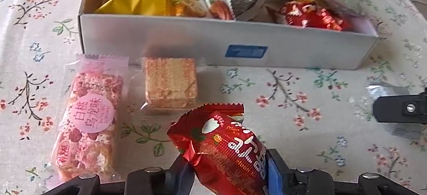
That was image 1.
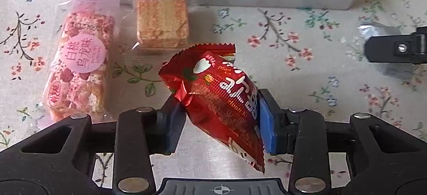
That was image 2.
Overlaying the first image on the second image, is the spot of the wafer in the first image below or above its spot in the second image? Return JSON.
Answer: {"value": "below"}
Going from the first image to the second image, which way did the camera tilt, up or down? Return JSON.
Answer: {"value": "down"}
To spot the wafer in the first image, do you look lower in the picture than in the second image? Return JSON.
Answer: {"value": "yes"}
